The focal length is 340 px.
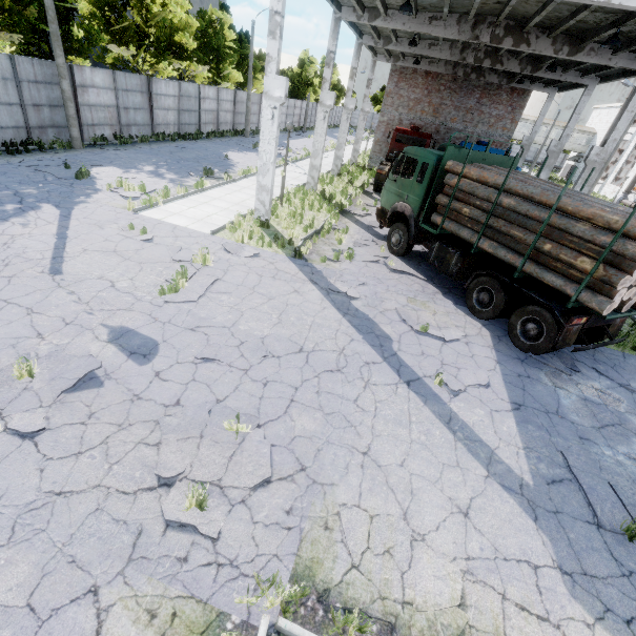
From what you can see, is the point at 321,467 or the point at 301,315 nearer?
the point at 321,467

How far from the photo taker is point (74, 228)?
33.3 feet

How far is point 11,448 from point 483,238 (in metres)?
10.8

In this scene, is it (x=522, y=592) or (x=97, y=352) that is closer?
(x=522, y=592)

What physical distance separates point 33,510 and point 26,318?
4.23m

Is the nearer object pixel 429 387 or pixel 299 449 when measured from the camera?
pixel 299 449

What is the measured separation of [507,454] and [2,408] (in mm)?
8037

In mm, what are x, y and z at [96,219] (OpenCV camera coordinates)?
(-7295, -3236, 11010)

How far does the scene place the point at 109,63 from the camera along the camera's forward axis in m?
23.9

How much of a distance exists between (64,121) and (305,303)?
1896cm

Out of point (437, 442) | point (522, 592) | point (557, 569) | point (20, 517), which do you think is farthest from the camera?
point (437, 442)

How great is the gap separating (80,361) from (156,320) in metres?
1.77

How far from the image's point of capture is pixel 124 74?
68.0 feet

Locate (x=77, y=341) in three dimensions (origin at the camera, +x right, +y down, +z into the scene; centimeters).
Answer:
(-453, 44, 625)

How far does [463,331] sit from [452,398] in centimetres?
294

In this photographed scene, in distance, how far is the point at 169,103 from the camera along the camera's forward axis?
2482cm

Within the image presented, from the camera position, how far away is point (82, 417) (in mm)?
4954

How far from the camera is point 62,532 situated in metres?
3.72

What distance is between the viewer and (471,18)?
13.8 metres

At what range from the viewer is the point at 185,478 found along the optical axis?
4.48m

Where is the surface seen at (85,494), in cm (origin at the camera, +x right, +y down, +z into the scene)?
(-288, 219, 409)

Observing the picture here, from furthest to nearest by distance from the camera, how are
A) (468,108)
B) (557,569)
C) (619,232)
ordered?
(468,108), (619,232), (557,569)

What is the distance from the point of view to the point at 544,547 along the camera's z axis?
15.2ft
